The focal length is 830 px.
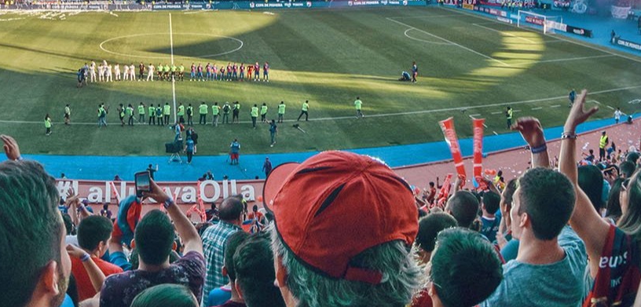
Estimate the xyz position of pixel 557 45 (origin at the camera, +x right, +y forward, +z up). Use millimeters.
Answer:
(13389, 51272, 6351)

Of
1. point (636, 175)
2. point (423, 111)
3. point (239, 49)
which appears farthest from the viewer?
point (239, 49)

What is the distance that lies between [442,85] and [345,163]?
37447mm

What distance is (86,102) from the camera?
34.0 metres

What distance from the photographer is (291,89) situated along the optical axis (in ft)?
124

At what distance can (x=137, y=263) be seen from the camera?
20.4 ft

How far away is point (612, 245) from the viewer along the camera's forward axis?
5.47 meters

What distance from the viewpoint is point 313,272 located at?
2.66 metres

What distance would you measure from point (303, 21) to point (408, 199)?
59945mm

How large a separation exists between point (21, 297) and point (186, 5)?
7259cm

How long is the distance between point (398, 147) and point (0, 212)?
27986 mm

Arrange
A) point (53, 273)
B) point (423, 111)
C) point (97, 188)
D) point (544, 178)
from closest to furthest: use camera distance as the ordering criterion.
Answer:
1. point (53, 273)
2. point (544, 178)
3. point (97, 188)
4. point (423, 111)

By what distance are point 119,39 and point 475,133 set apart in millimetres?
38474

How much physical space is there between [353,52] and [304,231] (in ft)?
151

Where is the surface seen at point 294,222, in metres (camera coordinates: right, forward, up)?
(-0.09, 2.69, -0.22)

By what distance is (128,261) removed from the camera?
8526 mm

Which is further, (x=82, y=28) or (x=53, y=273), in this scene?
(x=82, y=28)

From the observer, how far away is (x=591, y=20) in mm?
64681

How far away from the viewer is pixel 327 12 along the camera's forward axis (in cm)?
6780

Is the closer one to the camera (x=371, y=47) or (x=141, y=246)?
(x=141, y=246)

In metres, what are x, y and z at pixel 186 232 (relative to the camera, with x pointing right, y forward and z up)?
(-1.13, 6.99, -0.66)

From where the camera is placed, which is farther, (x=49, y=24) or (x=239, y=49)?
(x=49, y=24)

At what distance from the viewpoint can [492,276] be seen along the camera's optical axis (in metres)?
4.04
